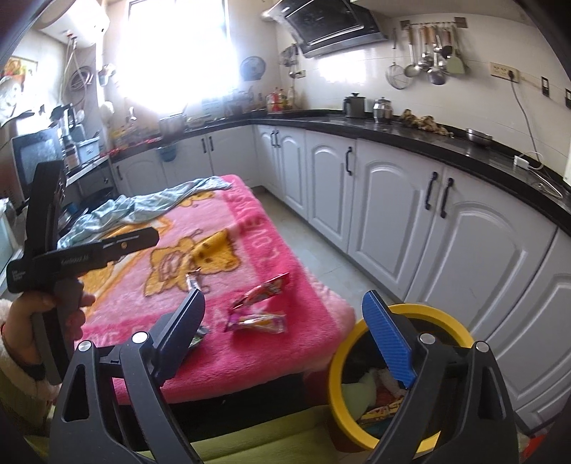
pixel <219, 348> observed depth: 26.5 centimeters
which farther pixel <214, 354> vs pixel <242, 50>: Pixel <242, 50>
estimated depth of pixel <262, 223>: 53.3 centimeters
which farther pixel <114, 297> vs pixel <273, 98>: Pixel <273, 98>
pixel <331, 183> depth (from camera): 105.2 centimeters
